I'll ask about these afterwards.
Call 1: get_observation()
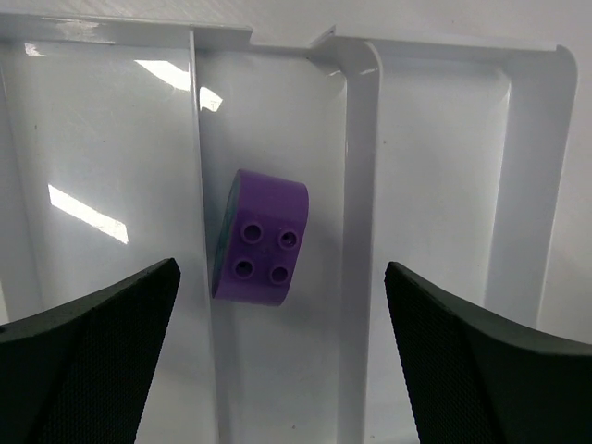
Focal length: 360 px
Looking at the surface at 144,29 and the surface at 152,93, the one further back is the surface at 152,93.
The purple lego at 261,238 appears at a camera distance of 15.4cm.
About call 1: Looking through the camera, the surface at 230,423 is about 21.9cm away.
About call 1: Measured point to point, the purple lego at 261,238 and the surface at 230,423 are 13.5cm apart.
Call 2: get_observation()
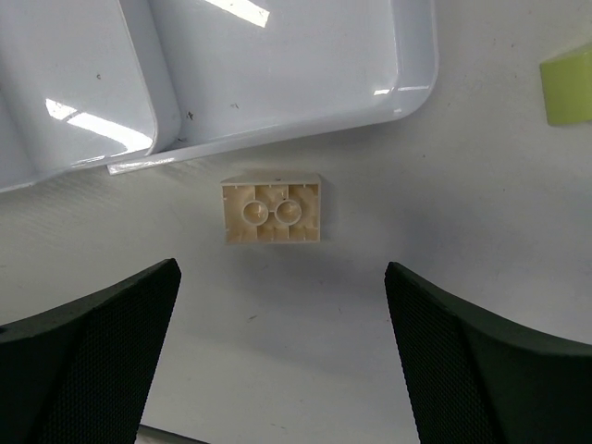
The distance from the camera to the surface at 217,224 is 19.8cm.
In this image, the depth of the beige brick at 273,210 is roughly 17.8cm.
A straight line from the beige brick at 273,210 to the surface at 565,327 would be 20.4cm long.
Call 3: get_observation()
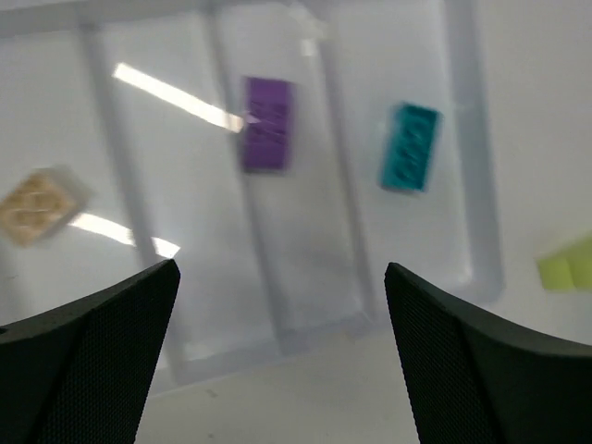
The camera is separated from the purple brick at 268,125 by 23.9cm.
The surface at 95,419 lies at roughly 8.7cm from the camera.
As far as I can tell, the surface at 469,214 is 32.0cm from the camera.
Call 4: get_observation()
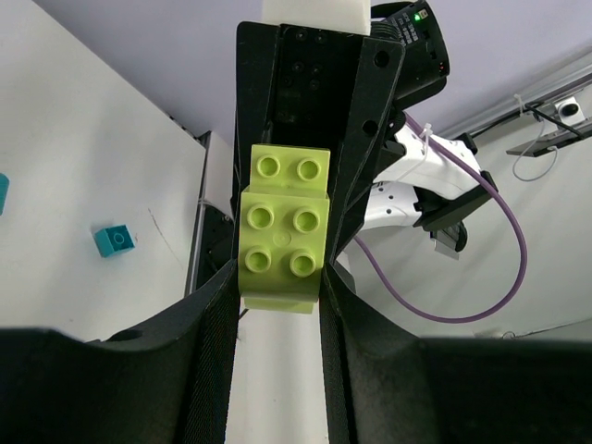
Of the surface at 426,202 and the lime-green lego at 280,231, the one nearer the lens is the lime-green lego at 280,231.
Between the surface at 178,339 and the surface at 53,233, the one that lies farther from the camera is the surface at 53,233.
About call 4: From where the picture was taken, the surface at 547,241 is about 114.6cm away.
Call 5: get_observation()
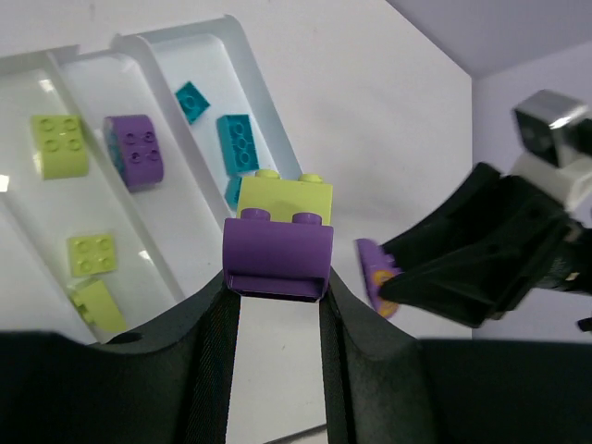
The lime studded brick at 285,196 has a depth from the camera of 11.8cm.
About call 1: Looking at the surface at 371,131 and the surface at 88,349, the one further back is the surface at 371,131.
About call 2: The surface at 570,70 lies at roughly 16.8cm from the camera.
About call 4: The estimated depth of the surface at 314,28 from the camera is 19.0cm.
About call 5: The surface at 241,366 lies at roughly 41.2cm from the camera.
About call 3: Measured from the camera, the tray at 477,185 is 30.6cm away.
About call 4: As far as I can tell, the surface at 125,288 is 43.7cm from the camera.
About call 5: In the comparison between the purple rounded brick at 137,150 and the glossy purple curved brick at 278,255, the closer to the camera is the glossy purple curved brick.
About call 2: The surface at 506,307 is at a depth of 22.2cm.
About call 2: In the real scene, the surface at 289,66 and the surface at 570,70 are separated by 13.1cm, point to point.
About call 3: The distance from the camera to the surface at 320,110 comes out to 28.3cm.
